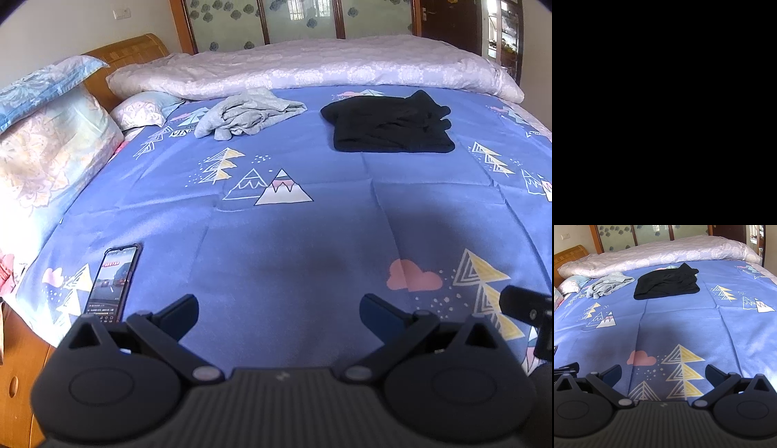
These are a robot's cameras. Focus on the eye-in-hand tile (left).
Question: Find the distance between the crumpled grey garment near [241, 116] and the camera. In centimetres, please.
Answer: 57 centimetres.

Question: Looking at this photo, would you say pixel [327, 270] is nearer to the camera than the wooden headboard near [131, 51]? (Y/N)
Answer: Y

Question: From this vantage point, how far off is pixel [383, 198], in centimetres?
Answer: It's 38 centimetres away.

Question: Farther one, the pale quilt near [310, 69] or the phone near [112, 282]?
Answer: That would be the pale quilt.

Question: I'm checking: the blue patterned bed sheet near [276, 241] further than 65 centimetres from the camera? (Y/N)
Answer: N

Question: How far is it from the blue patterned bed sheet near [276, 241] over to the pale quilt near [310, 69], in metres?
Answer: I'd say 0.81 metres.

